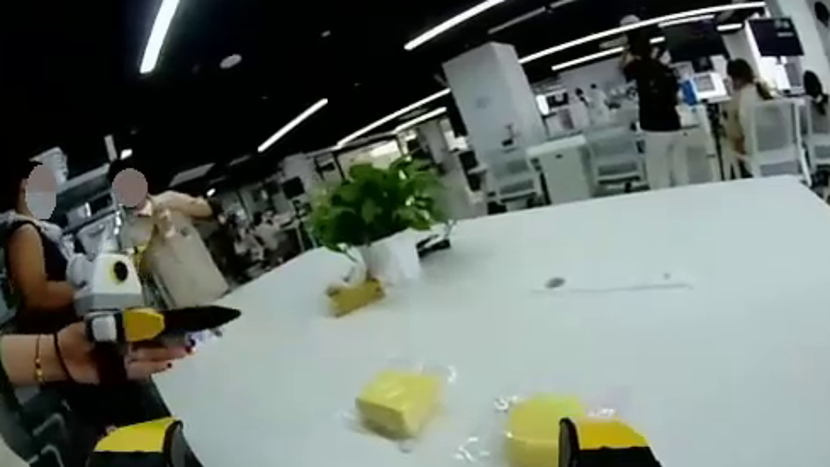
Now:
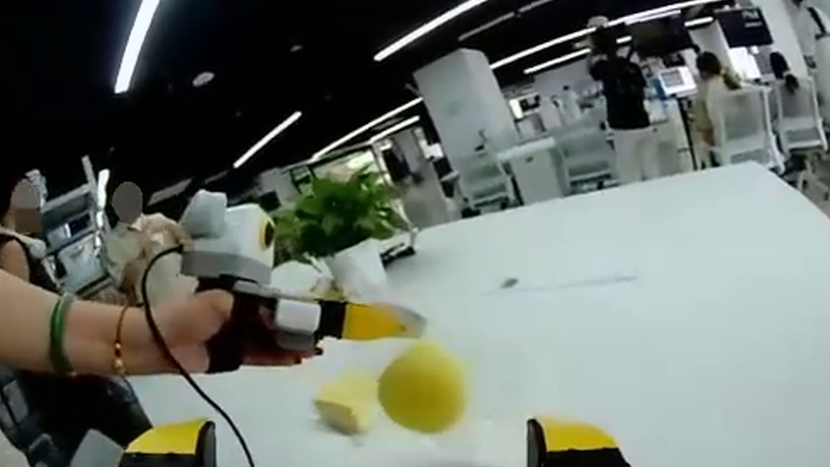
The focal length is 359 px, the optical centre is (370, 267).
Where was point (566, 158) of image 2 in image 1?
[595, 157]
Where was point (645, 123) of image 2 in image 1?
[676, 126]
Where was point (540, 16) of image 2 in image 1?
[569, 13]
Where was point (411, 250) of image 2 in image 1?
[446, 243]
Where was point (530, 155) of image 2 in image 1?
[559, 152]
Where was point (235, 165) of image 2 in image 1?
[259, 149]
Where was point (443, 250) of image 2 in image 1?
[478, 245]
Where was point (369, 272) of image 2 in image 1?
[405, 263]
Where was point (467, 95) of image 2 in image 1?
[496, 89]
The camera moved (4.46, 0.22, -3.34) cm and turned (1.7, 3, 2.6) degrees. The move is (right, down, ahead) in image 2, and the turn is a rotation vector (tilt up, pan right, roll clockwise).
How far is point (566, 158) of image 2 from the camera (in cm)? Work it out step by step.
Match in image 1: (595, 157)
Lens distortion: too large to triangulate
Depth: about 280.3 cm
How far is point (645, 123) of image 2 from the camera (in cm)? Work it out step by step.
Match in image 1: (676, 126)
Lens distortion: too large to triangulate
Depth: about 189.8 cm
